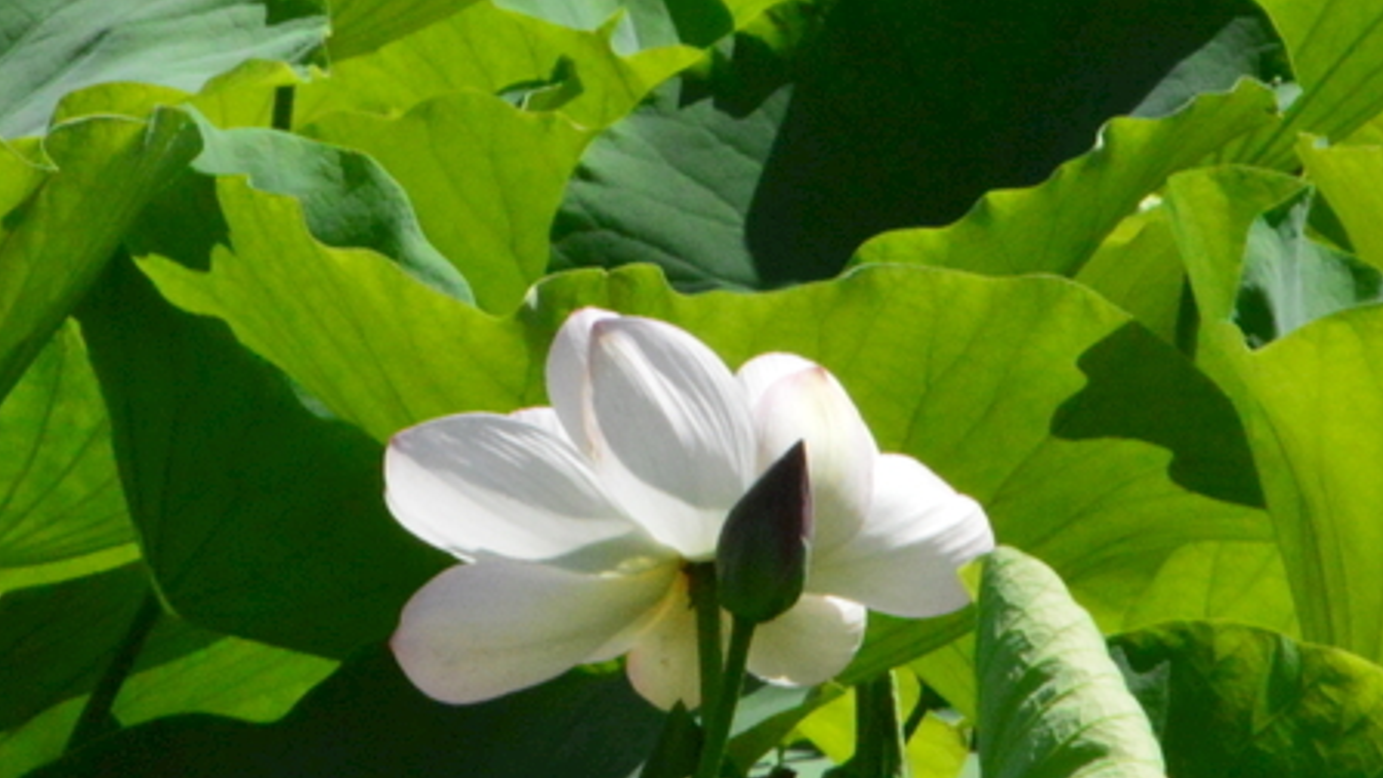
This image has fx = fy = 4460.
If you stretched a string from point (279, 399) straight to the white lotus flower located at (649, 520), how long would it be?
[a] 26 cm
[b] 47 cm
[a]
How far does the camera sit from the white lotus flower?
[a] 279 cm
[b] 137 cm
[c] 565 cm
[b]
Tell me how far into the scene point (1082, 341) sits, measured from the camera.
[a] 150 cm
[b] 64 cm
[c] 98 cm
[a]
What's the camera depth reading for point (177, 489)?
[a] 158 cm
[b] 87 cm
[a]
